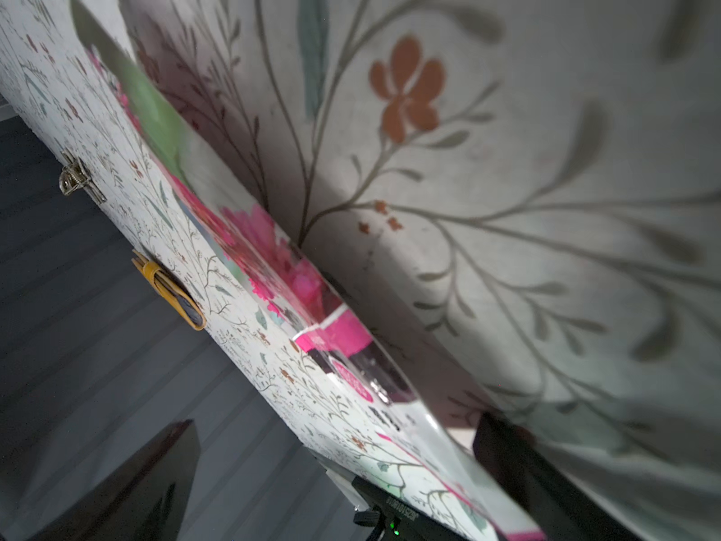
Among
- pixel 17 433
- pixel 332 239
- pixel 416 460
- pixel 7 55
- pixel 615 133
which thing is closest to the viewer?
pixel 615 133

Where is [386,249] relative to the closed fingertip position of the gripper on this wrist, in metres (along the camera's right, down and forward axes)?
(0.013, -0.054, -0.014)

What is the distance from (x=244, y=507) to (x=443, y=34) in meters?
0.598

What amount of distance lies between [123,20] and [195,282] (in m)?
0.221

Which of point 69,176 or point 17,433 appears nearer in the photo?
point 69,176

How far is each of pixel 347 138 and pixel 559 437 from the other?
8.7 centimetres

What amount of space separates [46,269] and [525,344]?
25.14 inches

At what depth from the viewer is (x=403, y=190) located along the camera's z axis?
0.220ft

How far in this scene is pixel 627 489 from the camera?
0.077m

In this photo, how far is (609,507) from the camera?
8.5cm

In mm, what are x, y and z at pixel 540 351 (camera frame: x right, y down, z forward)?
(39, 16, 69)

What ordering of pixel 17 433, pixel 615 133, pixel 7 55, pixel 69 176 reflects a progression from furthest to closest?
pixel 17 433
pixel 69 176
pixel 7 55
pixel 615 133

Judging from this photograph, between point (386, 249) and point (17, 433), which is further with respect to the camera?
point (17, 433)

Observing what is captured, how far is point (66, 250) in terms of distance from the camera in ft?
1.488

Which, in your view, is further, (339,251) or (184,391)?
(184,391)

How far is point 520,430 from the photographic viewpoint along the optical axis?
0.295 feet

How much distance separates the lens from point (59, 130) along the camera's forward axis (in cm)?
29.5

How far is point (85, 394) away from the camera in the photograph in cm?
41.6

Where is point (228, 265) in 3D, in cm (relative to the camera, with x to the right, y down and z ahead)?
(-7.9, -0.3, 17.4)

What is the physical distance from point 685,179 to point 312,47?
0.205ft

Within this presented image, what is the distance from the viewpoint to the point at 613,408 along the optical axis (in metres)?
0.065

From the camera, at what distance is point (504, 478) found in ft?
0.302

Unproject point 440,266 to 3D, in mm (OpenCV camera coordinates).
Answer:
(18, -1, 73)

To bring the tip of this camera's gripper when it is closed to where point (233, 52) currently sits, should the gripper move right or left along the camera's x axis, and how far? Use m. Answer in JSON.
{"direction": "left", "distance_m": 0.026}

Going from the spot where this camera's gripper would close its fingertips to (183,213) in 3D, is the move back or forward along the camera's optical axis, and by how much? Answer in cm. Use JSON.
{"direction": "forward", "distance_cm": 9.0}

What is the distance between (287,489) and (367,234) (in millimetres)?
557

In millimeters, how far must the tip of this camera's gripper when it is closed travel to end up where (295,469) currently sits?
506
